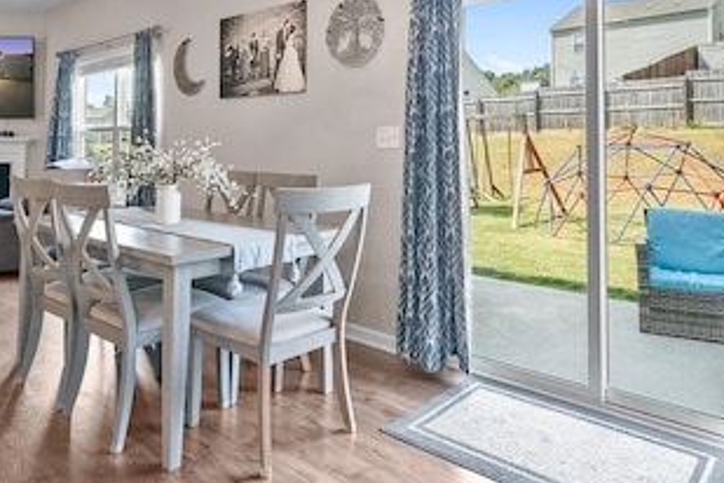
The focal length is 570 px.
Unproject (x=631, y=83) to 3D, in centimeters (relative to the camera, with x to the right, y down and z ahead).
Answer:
(117, -70, 249)

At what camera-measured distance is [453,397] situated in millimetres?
2744

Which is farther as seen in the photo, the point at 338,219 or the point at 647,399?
the point at 338,219

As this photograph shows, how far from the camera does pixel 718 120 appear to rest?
233 cm

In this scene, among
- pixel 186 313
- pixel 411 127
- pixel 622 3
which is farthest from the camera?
pixel 411 127

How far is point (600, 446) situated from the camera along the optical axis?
2.30 metres

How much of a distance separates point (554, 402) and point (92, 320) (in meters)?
2.02

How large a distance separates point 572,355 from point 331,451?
4.42 ft

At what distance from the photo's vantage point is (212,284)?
263 centimetres

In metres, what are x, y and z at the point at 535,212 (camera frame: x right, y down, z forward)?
(0.86, -0.16, 2.90)

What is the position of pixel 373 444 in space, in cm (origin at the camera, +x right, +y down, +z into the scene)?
(4, 77, 230)

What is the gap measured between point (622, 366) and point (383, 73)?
1898 mm

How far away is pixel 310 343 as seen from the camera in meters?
2.24

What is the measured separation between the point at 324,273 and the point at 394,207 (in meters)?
1.08

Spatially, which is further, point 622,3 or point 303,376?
point 303,376

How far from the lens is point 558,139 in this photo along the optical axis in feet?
8.96

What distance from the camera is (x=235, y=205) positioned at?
329cm

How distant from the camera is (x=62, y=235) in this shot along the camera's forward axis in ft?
7.49

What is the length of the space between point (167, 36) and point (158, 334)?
3.24m

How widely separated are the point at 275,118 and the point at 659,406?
2.71 m

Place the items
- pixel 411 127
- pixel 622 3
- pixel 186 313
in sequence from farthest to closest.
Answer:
pixel 411 127 > pixel 622 3 > pixel 186 313

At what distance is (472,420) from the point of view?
2505 millimetres

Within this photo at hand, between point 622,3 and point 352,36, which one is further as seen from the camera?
point 352,36
